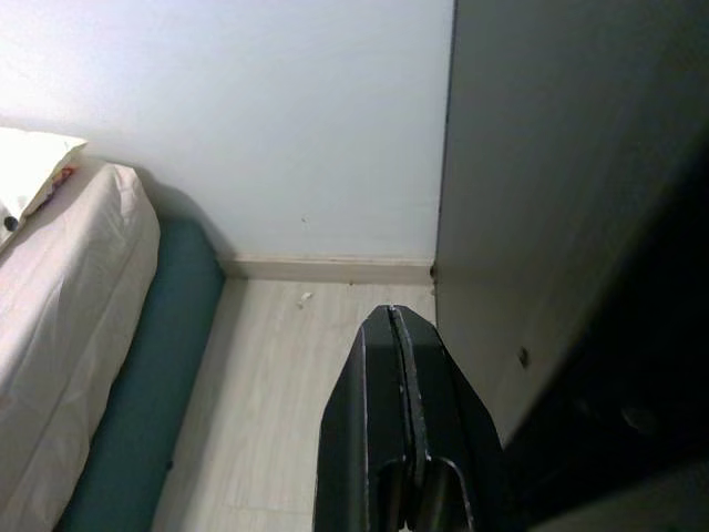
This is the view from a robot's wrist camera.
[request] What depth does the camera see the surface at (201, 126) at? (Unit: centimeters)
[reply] 71.7 centimetres
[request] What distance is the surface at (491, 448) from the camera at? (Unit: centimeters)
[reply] 7.0 centimetres
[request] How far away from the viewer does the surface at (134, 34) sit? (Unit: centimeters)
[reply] 60.4 centimetres
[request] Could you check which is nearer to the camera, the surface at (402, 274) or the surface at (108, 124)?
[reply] the surface at (108, 124)
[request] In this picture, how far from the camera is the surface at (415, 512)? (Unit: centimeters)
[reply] 7.0 centimetres
